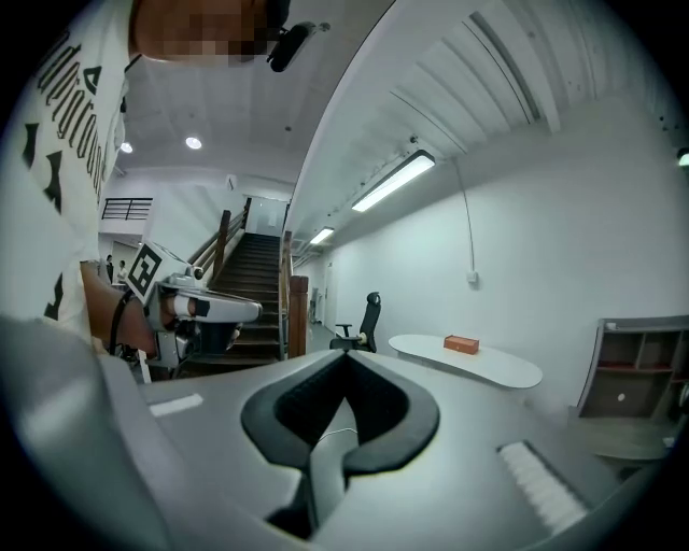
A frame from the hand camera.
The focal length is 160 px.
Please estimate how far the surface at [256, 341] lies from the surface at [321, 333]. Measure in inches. roughly 93in
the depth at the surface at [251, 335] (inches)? The depth is 81in.
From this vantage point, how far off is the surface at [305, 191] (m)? About 1.91m from the camera.
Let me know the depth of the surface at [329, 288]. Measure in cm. Looks like 457cm.
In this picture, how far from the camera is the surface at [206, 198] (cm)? Roughly 203cm from the viewpoint.
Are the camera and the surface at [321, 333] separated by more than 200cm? yep
